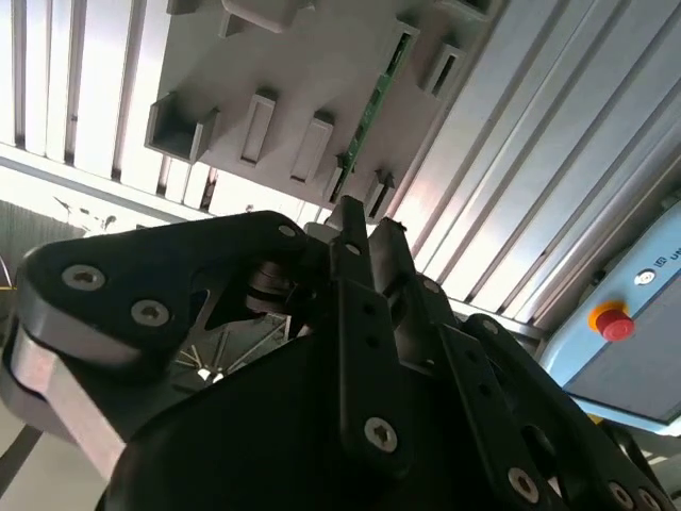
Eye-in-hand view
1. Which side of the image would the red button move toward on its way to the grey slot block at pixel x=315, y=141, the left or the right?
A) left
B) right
A
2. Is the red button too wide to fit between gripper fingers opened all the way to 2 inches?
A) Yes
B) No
B
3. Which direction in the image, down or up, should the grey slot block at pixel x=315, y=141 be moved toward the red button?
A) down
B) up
A
